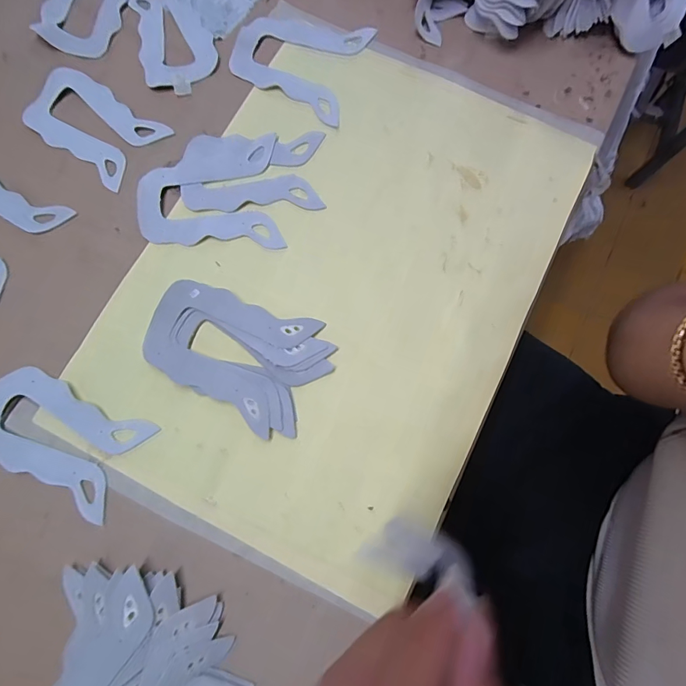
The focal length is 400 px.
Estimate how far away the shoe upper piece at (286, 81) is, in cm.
38.1
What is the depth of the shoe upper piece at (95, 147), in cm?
36.4
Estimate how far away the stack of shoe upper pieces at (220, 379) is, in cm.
31.9
